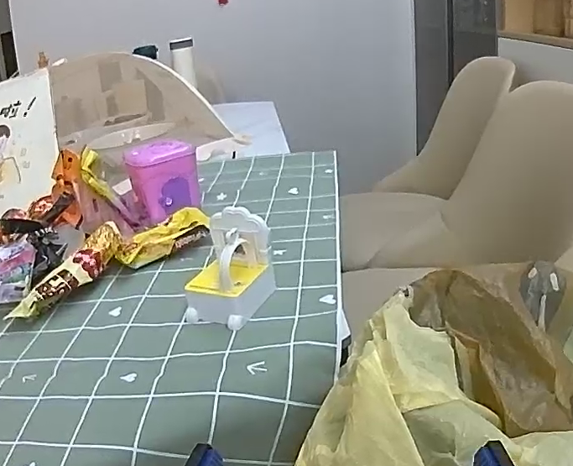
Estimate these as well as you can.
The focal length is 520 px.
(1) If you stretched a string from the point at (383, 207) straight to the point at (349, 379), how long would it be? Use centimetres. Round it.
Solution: 120
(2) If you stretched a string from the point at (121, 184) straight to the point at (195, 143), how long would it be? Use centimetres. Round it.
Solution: 19
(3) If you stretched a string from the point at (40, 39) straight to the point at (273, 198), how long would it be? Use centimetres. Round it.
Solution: 196
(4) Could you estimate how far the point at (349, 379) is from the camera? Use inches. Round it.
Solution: 11
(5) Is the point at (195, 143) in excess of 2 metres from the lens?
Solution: nope
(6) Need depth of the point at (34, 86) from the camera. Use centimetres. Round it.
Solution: 78
